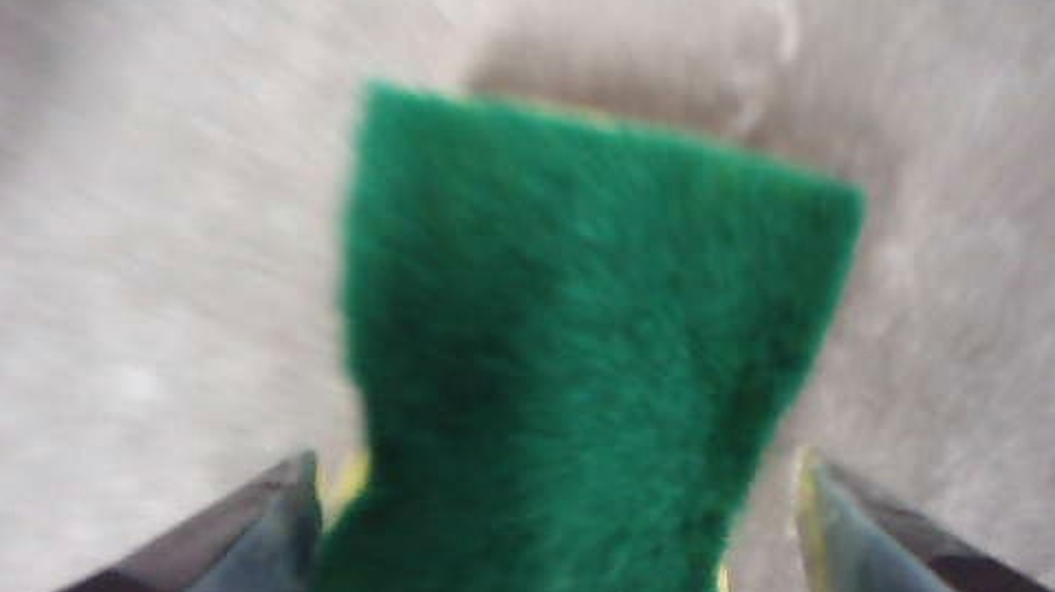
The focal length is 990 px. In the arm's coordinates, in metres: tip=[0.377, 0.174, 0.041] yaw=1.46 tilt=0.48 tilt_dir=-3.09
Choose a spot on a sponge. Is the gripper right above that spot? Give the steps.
Sponge: pixel (591, 304)
Going straight down, the gripper lands at: (560, 477)
Error right in the picture: about 0.005 m
Error up in the picture: about 0.023 m
Picture right, in the arm's axes = (cos(yaw), sin(yaw)) = (cos(1.46), sin(1.46)) = (0.111, 0.994)
Picture up, in the arm's axes = (-sin(yaw), cos(yaw)) = (-0.994, 0.111)
Move = error right * picture right + error up * picture up = 0.005 * (0.111, 0.994) + 0.023 * (-0.994, 0.111) = (-0.022, 0.008) m
Target = tip + move = (0.377, 0.174) + (-0.022, 0.008) = (0.355, 0.182) m
Length of the move = sqrt((-0.022)^2 + 0.008^2) = 0.023 m
Lined up (within 0.02 m)? 0.023 >= 0.02, so no
